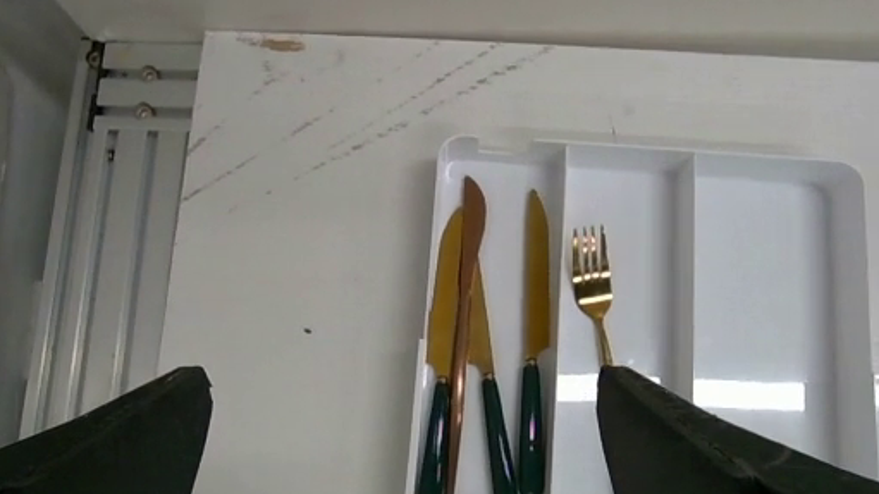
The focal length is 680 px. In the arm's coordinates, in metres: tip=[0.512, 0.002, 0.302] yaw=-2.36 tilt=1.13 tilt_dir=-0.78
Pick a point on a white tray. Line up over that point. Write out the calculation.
White tray: at (738, 250)
Spot straight below the gripper: (422, 438)
Error right in the picture ~ 0.207 m
Error up in the picture ~ 0.120 m
Picture right, in the arm's axes = (cos(yaw), sin(yaw)) = (cos(-2.36), sin(-2.36)) = (-0.710, -0.704)
Picture up, in the arm's axes = (-sin(yaw), cos(yaw)) = (0.704, -0.710)
Move = error right * picture right + error up * picture up = 0.207 * (-0.710, -0.704) + 0.120 * (0.704, -0.710) = (-0.062, -0.231) m
New position = tip + move = (0.512, 0.002) + (-0.062, -0.231) = (0.450, -0.229) m
Length of the move = sqrt((-0.062)**2 + (-0.231)**2) = 0.239 m
Lined up before moving (within 0.02 m)? 0.239 >= 0.02, so no
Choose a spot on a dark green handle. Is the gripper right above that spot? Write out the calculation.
Dark green handle: at (532, 434)
Spot straight below the gripper: (422, 438)
Error right in the picture ~ 0.067 m
Error up in the picture ~ 0.002 m
Picture right, in the arm's axes = (cos(yaw), sin(yaw)) = (cos(-2.36), sin(-2.36)) = (-0.710, -0.704)
Picture up, in the arm's axes = (-sin(yaw), cos(yaw)) = (0.704, -0.710)
Move = error right * picture right + error up * picture up = 0.067 * (-0.710, -0.704) + 0.002 * (0.704, -0.710) = (-0.046, -0.049) m
New position = tip + move = (0.512, 0.002) + (-0.046, -0.049) = (0.466, -0.047) m
Length of the move = sqrt((-0.046)**2 + (-0.049)**2) = 0.067 m
Lined up (within 0.02 m)? 0.067 >= 0.02, so no
